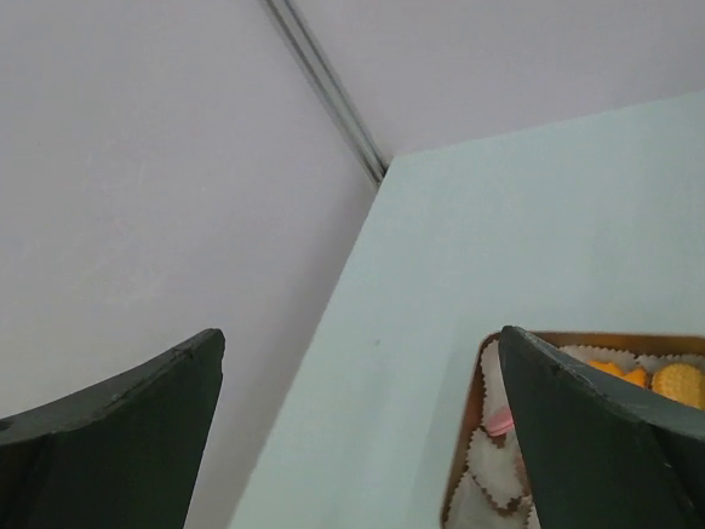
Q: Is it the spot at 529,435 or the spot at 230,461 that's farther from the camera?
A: It would be the spot at 230,461.
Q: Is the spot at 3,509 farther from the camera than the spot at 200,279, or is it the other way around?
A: My answer is the spot at 200,279.
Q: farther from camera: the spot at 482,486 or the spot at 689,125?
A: the spot at 689,125
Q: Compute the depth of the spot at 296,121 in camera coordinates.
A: Its depth is about 70.0cm.
